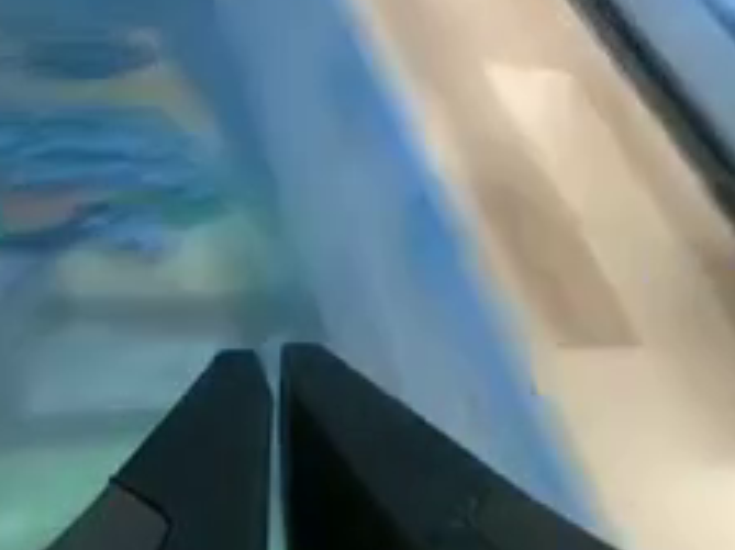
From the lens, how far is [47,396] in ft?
0.64

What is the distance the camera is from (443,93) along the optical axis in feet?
1.06

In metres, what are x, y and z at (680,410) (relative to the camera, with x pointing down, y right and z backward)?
(0.031, 0.070, -0.264)

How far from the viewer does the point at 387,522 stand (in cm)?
7.2

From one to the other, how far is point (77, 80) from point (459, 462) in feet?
0.66

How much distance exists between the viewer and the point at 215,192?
9.72 inches

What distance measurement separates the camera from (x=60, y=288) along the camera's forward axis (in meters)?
0.21

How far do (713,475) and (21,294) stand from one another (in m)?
0.15

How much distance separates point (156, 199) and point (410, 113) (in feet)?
0.32

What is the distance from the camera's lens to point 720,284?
30.1cm

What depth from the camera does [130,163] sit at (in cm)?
24.3

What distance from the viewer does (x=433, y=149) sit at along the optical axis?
0.30 meters

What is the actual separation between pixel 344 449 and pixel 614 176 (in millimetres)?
252

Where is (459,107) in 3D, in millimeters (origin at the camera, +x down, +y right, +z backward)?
(-50, 26, -321)

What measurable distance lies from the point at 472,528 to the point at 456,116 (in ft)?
0.83

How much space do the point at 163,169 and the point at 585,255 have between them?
0.373ft

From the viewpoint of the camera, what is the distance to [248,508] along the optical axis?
0.235 ft

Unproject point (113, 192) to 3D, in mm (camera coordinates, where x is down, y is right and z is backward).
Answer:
(-19, -58, -236)
